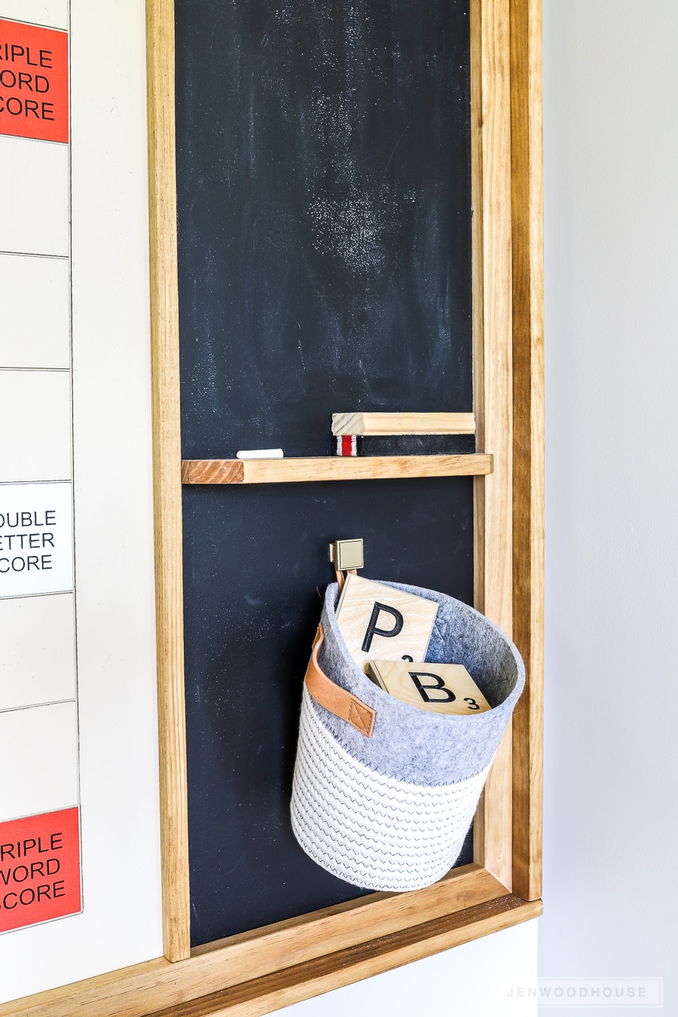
> Across, is the felt basket at pixel column 398, row 754 bigger than 290 millimetres? Yes or no?
no
> Can the hand, opened 11 millimetres, get around the leather handle strap at pixel column 337, row 694? Yes or no?
no
> If I drew a straight line from the felt basket at pixel column 398, row 754 to the leather handle strap at pixel column 337, row 694, how long would it be (millimetres)?
75 millimetres
> Please report the distance between the lens and the felt basket at pixel column 398, row 754. Report lengths in millimetres.
1017 millimetres
